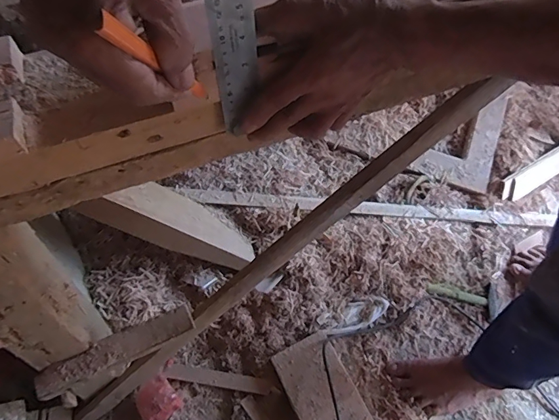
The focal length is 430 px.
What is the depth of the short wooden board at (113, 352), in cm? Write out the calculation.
Endpoints: (35, 389), (192, 316)
Real span ≈ 26.3 cm
Span in the image = √((192 − 35)² + (389 − 316)²) = 173 px
Depth = focal length × real span / span in the image = 430 × 26.3 / 173 = 65.4 cm
